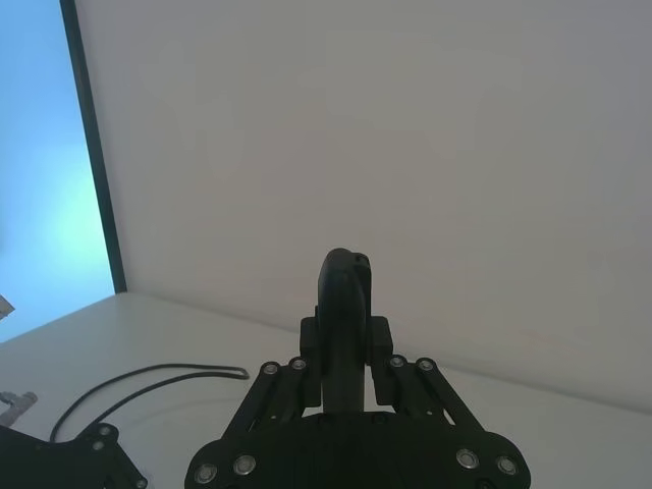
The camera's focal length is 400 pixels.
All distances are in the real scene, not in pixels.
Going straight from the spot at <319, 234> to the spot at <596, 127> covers 35.6 cm.
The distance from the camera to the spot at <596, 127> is 40.5 cm.
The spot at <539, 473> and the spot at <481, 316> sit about 18.7 cm from each other.
